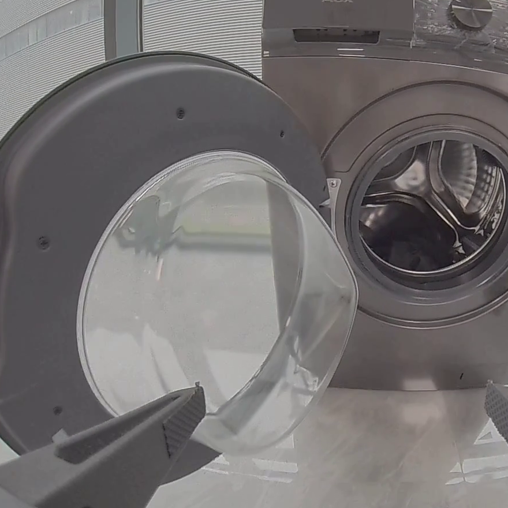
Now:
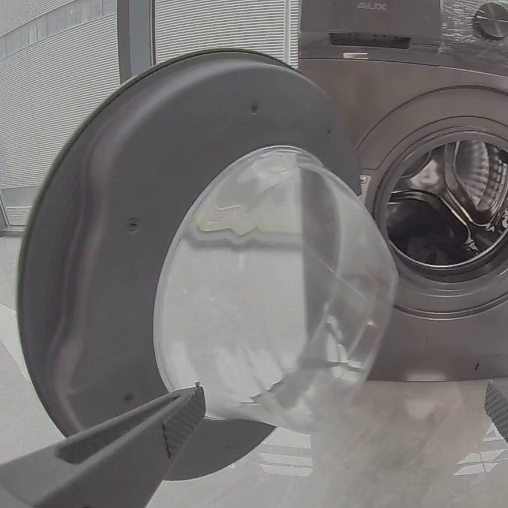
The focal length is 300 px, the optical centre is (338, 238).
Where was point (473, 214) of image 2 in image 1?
[460, 217]
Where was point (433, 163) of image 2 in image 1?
[418, 163]
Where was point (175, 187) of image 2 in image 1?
[90, 200]
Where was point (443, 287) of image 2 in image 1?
[426, 295]
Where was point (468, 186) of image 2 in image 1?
[456, 188]
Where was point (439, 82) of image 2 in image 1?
[412, 78]
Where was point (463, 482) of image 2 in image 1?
[443, 496]
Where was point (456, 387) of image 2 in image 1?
[441, 396]
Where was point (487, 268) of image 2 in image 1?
[473, 273]
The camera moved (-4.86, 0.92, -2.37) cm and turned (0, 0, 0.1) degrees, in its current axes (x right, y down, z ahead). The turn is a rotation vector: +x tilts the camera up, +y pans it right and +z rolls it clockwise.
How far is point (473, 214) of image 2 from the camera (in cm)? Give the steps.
Match in image 1: (460, 217)
Lens distortion: too large to triangulate
Estimated depth: about 82.3 cm
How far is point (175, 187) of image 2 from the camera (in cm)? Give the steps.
Match in image 1: (90, 200)
Lens distortion: too large to triangulate
Estimated depth: about 17.4 cm
